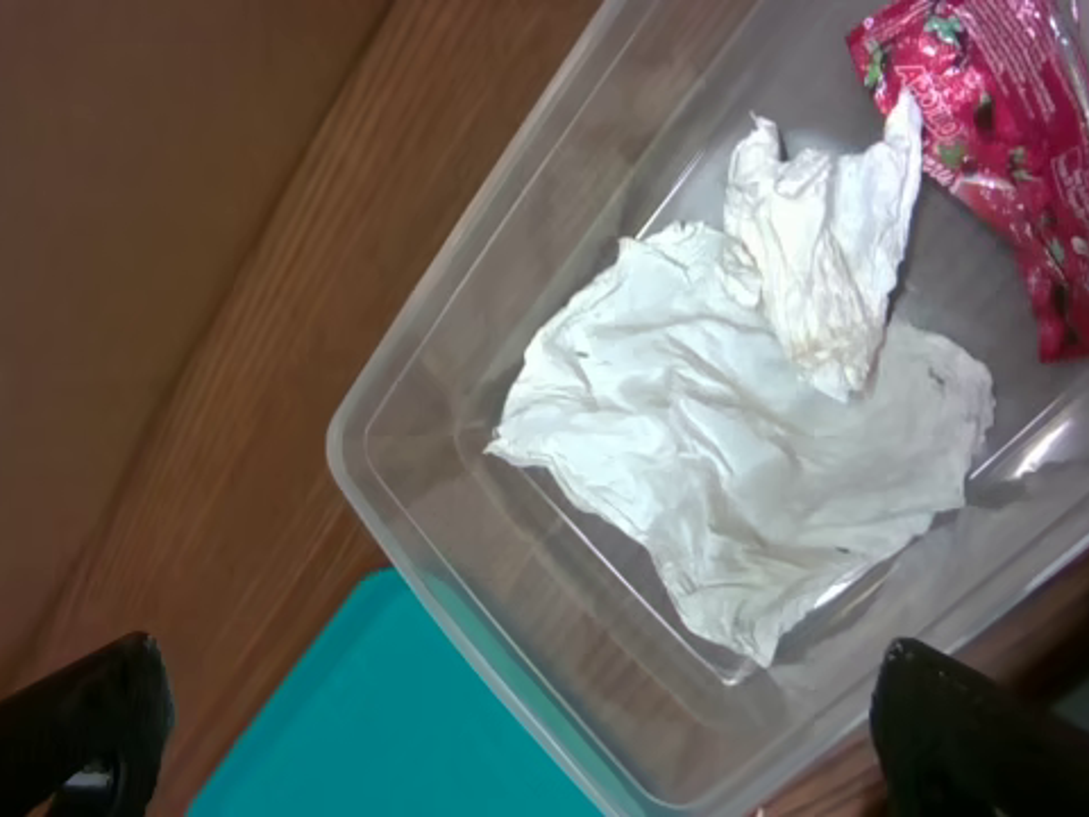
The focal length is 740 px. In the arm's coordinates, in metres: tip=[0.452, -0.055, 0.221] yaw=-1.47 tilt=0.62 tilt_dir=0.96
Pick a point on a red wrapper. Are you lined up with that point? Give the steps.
Red wrapper: at (981, 55)
Spot straight below the gripper: (784, 480)
Offset right in the picture ≈ 0.061 m
Offset up in the picture ≈ 0.147 m
Picture right, in the arm's axes = (cos(yaw), sin(yaw)) = (cos(-1.47), sin(-1.47)) = (0.101, -0.995)
Picture up, in the arm's axes = (-sin(yaw), cos(yaw)) = (0.995, 0.101)
Move = offset right × picture right + offset up × picture up = 0.061 × (0.101, -0.995) + 0.147 × (0.995, 0.101) = (0.152, -0.046) m
Goal = tip + move = (0.452, -0.055) + (0.152, -0.046) = (0.604, -0.101) m
Distance to move = √(0.152² + (-0.046)²) = 0.159 m
Lined up (within 0.02 m)? 0.159 ≥ 0.02, so no
